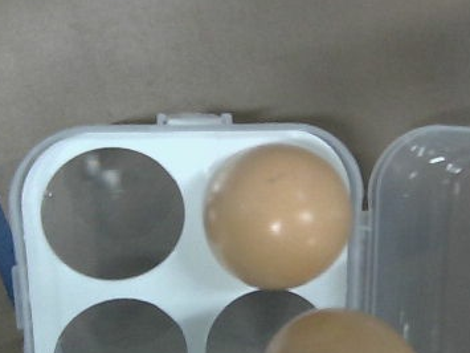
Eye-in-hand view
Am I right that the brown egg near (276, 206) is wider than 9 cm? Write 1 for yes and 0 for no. 0
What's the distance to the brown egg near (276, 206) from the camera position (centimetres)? 16.2
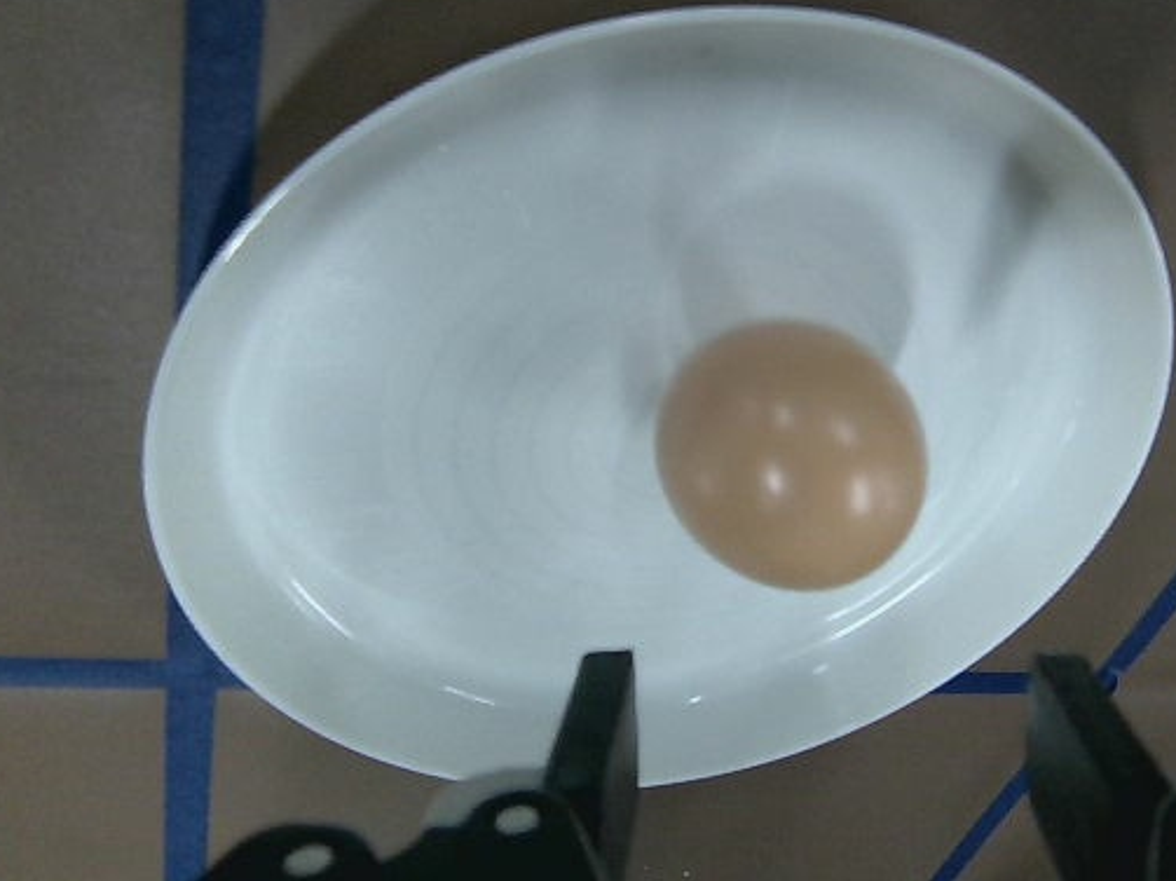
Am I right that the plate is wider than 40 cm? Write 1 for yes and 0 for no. 0
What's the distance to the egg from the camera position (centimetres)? 16.8
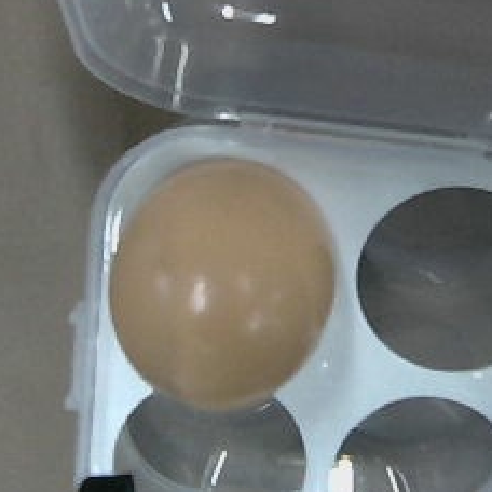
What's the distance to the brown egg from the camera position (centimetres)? 17.1
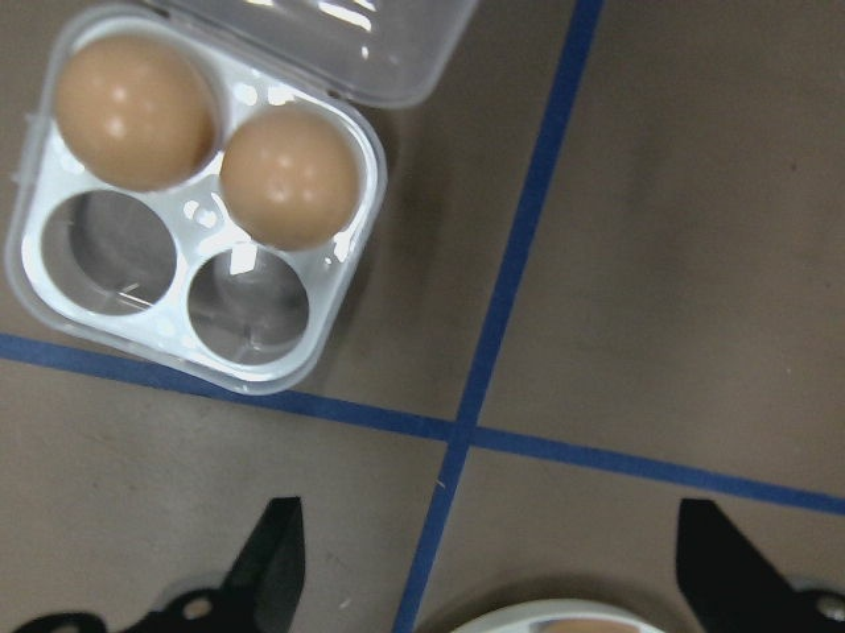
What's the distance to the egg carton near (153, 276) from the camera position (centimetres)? 22.9
